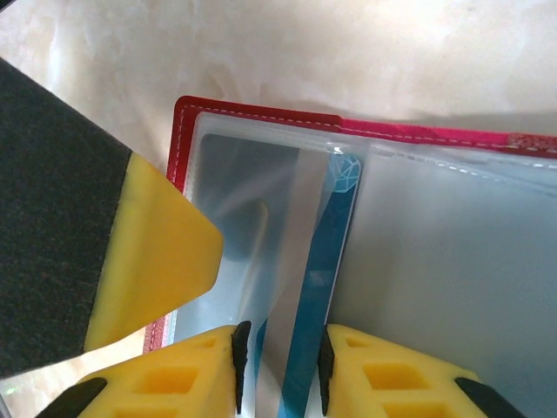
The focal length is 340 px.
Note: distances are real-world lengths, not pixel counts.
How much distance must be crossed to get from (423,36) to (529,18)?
0.071 feet

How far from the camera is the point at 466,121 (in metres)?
0.081

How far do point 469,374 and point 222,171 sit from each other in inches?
3.57

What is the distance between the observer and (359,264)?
97 millimetres

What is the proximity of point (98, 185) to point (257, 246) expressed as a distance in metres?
0.061

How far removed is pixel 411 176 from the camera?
0.288 ft

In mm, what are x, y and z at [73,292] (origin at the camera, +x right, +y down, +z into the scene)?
(-34, 13, 56)

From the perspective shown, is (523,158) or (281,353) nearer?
(523,158)

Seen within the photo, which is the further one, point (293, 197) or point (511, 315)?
point (293, 197)

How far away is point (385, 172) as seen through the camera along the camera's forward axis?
3.61 inches

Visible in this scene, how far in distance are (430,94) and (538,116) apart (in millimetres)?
23

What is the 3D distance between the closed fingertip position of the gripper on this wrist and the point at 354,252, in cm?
3.2

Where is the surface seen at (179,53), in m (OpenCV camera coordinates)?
(-0.039, -0.062, 0.133)

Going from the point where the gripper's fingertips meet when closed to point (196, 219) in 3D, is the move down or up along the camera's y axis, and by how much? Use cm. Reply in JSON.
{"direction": "up", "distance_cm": 3.4}

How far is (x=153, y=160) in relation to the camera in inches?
5.63

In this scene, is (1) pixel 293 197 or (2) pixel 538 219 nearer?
(2) pixel 538 219

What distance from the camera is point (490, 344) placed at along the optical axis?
0.080 meters

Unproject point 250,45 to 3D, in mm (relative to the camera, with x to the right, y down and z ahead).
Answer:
(-10, -56, 114)

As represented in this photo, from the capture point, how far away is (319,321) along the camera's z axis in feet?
0.325

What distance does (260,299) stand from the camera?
111 mm

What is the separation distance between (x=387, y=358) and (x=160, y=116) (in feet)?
0.397

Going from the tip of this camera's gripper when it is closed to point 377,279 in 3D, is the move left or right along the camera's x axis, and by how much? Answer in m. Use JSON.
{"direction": "right", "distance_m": 0.026}

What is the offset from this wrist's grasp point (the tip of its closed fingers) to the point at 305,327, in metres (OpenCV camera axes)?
(0.007, -0.001, 0.008)

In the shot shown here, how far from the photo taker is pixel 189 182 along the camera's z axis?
12.9 centimetres

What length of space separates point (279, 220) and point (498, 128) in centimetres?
6.2
